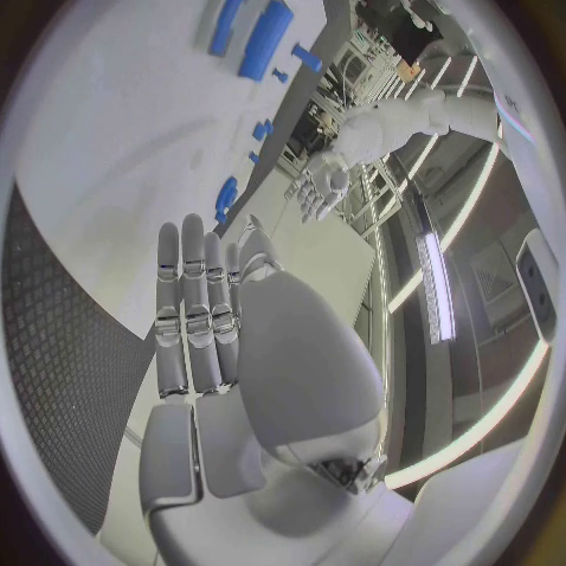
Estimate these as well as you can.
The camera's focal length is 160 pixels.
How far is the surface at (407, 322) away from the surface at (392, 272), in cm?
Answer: Straight line: 73.9 centimeters.
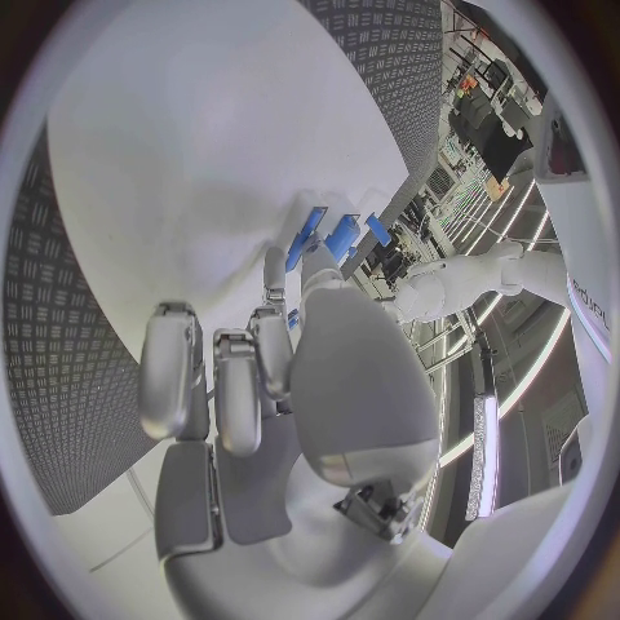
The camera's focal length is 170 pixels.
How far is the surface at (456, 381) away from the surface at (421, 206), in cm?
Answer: Straight line: 277.7 centimeters.
